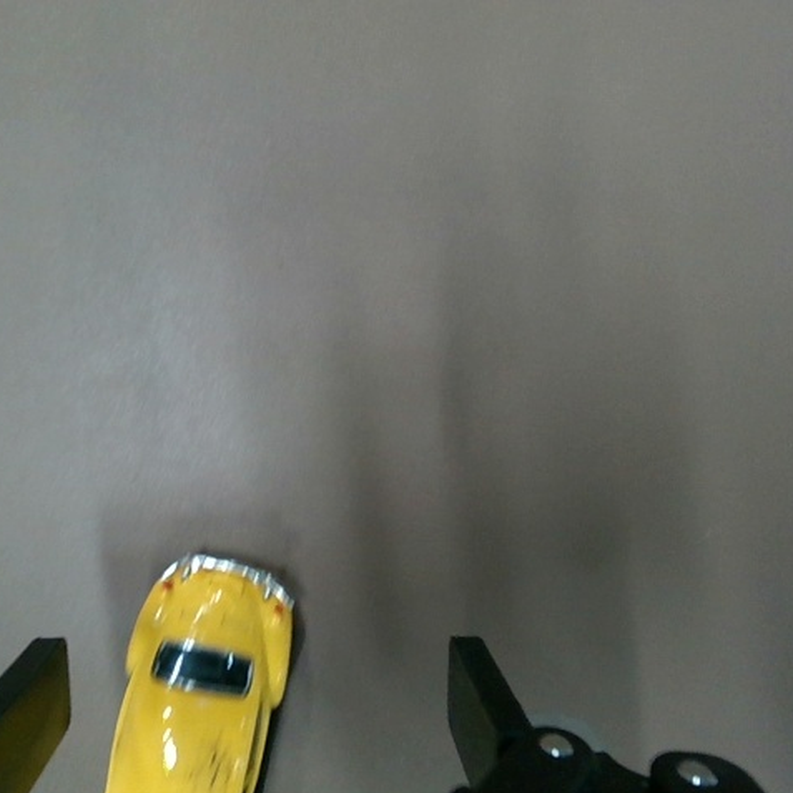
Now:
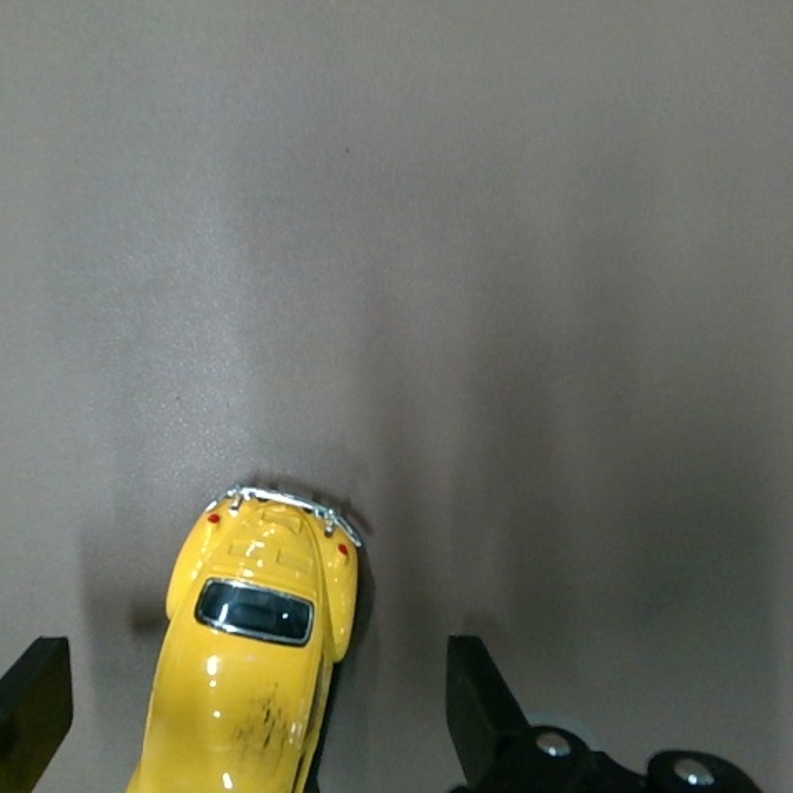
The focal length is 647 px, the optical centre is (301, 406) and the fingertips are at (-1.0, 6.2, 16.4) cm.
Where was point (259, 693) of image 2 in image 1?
[207, 738]
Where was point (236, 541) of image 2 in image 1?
[187, 607]
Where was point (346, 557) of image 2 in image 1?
[281, 617]
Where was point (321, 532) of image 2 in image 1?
[260, 597]
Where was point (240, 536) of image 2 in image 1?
[189, 603]
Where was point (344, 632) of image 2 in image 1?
[280, 680]
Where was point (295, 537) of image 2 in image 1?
[237, 602]
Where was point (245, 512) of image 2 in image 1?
[193, 582]
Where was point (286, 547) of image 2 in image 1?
[230, 611]
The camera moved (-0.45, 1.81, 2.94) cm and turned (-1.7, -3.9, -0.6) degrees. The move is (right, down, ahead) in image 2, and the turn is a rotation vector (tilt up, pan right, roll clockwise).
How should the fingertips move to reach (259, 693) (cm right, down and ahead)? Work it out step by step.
In image 1: (207, 738)
Lens distortion: small, but the point shifts too little to triangulate reliably
Depth ≈ 13.4 cm
Right of the camera = (x - centre x) · depth / focal length = (259 - 301) · 13.4 / 647 = -0.9 cm
Down from the camera = (y - centre y) · depth / focal length = (693 - 406) · 13.4 / 647 = 5.9 cm
From the fingertips = (right, down, depth) - fingertips = (-0.9, 5.9, 13.4) - (-1.0, 6.2, 16.4) = (0.1, -0.3, -3.0) cm
Between the fingers? maybe
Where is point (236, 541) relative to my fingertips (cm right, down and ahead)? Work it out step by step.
In image 1: (187, 607)
Lens distortion: small
With the camera's turn undone = (187, 607) rotated by (1.7, 3.9, 0.6) degrees = (231, 583)
Disparity in y = 583 - 541 = 42 px
Pixels from centre = 583 - 406 = 177 px
Depth = (focal length · move down - pixels from centre · move ahead) / disparity = (647 · 1.81 - 177 · 2.94) / 42 = (1171.07 - 520.38) / 42 = 650.69 / 42 = 15.5 cm
Right of the camera = (x - centre x) · depth / focal length = (236 - 301) · 15.5 / 647 = -1.6 cm
Down from the camera = (y - centre y) · depth / focal length = (541 - 406) · 15.5 / 647 = 3.2 cm
From the fingertips = (right, down, depth) - fingertips = (-1.6, 3.2, 15.5) - (-1.0, 6.2, 16.4) = (-0.6, -3.0, -0.9) cm
Between the fingers? no
